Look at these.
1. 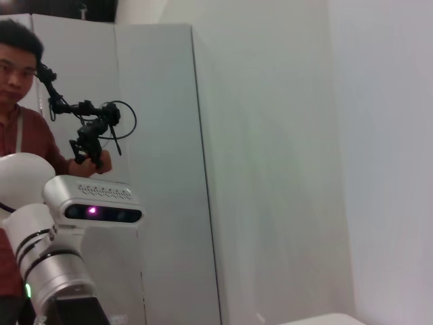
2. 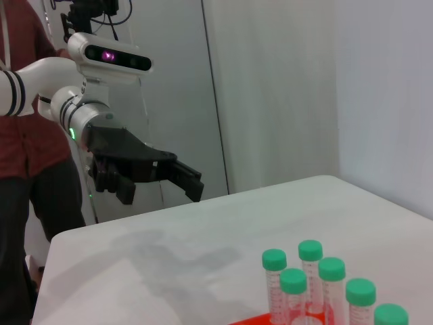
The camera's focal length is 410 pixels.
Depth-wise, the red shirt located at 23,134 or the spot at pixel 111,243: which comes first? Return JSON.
{"estimate": "spot at pixel 111,243"}
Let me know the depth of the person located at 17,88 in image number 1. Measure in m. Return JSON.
{"estimate_m": 1.27}
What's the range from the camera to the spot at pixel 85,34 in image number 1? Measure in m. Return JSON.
{"estimate_m": 1.90}
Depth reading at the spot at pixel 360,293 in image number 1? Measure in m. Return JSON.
{"estimate_m": 0.73}
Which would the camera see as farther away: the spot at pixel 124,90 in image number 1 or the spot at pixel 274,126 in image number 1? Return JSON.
{"estimate": "spot at pixel 124,90 in image number 1"}
